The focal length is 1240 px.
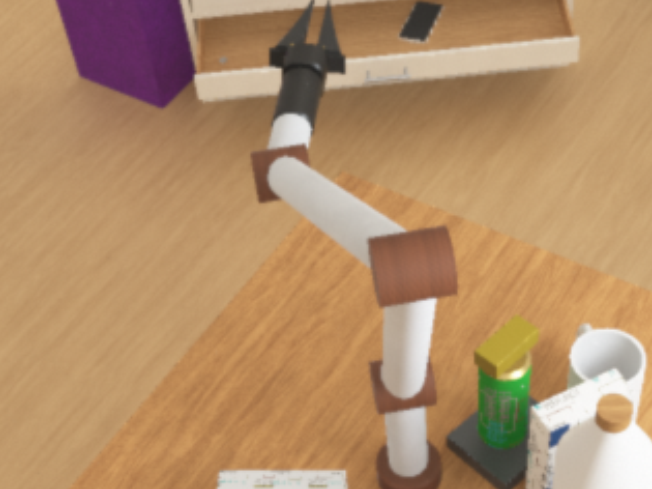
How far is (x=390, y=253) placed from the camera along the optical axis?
89.6 centimetres

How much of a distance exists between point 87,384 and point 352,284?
1139 millimetres

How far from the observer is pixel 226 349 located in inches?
58.17

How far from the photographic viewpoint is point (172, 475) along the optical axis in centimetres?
136.3

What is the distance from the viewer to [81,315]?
103.98 inches

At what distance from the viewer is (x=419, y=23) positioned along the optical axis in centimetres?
289.7

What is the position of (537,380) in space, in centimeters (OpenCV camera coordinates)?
(24.1, 15.5, 140.5)

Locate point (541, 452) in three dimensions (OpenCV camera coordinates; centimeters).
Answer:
(21.5, 20.7, 122.1)

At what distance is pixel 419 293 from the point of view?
902mm

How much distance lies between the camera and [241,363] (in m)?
1.461

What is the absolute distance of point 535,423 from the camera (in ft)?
3.956

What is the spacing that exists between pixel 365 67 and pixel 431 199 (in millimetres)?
327
